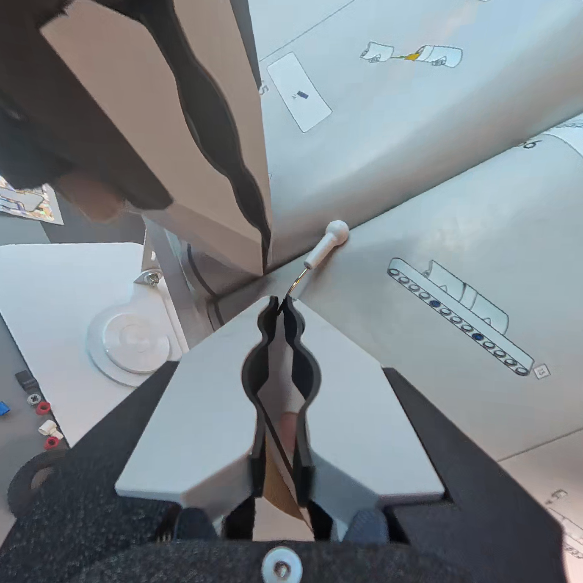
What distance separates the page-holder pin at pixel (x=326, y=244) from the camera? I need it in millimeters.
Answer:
152 mm
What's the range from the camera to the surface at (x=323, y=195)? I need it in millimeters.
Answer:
166 mm
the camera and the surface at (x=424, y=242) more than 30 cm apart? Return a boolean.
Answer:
false
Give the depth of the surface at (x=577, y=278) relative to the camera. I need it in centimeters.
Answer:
12.7 cm
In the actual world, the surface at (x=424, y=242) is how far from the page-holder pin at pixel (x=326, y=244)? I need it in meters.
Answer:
0.040 m
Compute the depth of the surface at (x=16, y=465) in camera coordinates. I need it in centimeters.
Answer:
20.5 cm
